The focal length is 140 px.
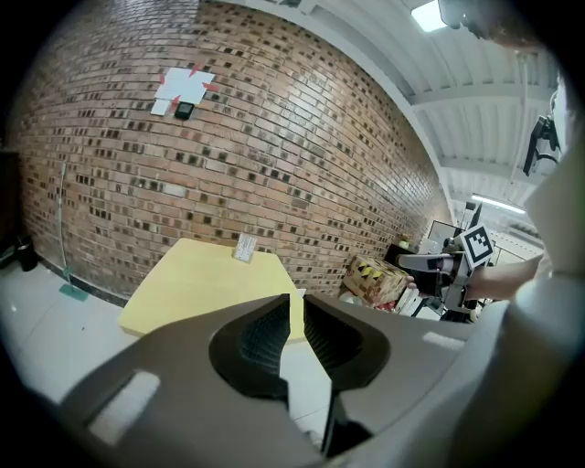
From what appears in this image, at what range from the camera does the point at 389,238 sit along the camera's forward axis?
1.460 meters

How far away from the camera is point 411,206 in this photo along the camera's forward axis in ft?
4.839

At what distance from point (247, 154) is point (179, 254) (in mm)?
618

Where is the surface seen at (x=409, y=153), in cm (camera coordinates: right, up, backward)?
(133.6, 89.1, -117.5)

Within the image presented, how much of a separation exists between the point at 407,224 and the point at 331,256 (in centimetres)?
130.9

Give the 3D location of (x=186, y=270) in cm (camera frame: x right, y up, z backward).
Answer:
(-43.9, -16.2, -46.6)

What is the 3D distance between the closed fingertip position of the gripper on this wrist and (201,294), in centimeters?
46.2

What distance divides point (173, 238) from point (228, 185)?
461mm

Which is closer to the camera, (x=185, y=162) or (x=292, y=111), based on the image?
(x=185, y=162)

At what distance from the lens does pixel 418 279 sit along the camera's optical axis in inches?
8.94

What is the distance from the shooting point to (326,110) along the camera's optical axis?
2.421 ft

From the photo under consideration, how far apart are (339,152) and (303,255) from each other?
80.9 cm

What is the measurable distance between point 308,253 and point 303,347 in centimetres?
71.1

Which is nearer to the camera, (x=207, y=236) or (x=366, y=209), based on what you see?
(x=207, y=236)

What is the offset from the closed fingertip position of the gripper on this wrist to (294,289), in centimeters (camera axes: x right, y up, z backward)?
(-0.3, -22.7, -51.2)

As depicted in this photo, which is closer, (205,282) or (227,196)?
(205,282)

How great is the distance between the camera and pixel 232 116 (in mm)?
578

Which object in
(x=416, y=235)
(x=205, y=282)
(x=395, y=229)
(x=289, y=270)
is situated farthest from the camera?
(x=416, y=235)

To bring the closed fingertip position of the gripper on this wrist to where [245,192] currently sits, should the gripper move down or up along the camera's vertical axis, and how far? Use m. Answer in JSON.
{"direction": "up", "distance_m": 0.271}

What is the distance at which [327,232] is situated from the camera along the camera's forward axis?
105.7 centimetres

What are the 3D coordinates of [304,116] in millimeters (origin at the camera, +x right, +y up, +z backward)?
(70, 710, -711)

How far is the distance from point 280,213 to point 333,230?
1.529ft

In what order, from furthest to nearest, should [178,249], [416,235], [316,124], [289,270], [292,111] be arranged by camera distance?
[416,235], [289,270], [316,124], [292,111], [178,249]

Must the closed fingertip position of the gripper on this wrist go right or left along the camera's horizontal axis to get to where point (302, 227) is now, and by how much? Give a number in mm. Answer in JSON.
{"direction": "right", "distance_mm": 51}

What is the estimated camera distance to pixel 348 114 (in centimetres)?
79.9

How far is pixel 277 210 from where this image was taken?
851 millimetres

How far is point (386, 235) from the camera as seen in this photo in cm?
140.5
